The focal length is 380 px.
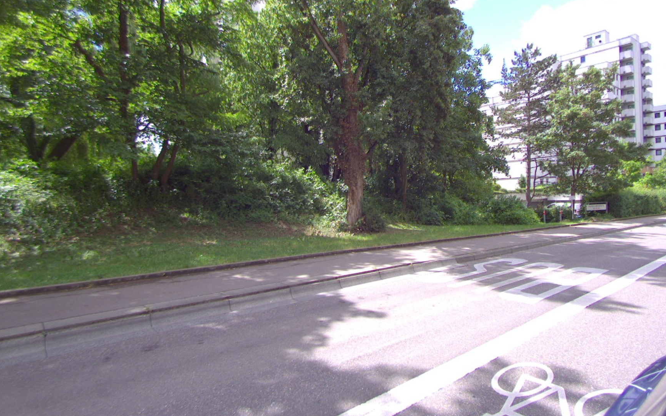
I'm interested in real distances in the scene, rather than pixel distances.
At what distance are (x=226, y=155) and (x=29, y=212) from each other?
17.4 ft

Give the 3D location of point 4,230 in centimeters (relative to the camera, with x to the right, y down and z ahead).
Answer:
(-800, 52, 935)

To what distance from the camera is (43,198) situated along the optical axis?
10940mm

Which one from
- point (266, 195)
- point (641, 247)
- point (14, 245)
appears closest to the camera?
point (14, 245)

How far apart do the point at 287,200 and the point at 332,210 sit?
1.85m

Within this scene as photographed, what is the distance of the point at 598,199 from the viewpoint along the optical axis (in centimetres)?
2571

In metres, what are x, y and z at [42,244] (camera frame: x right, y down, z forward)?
(-6.88, 0.84, 9.13)

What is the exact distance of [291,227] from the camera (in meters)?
13.2

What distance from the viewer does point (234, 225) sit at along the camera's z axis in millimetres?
12565

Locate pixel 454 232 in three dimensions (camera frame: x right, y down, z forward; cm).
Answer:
(415, 81, 1315)

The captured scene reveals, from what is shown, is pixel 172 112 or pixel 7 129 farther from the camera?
pixel 7 129

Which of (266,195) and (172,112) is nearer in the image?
(172,112)

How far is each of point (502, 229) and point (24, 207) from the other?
15329 mm

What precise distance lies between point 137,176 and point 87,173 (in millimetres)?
1866

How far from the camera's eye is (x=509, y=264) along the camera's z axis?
851cm

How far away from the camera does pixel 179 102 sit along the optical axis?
10.7 metres

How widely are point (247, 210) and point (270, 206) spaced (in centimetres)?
100

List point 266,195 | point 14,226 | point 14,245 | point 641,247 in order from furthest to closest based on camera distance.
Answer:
point 266,195
point 641,247
point 14,226
point 14,245

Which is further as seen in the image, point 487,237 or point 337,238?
point 487,237

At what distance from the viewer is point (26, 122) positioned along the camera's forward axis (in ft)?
55.7

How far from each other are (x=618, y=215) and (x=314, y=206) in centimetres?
2125

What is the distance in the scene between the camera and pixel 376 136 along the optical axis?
485 inches

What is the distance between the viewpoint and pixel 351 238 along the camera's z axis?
1108cm
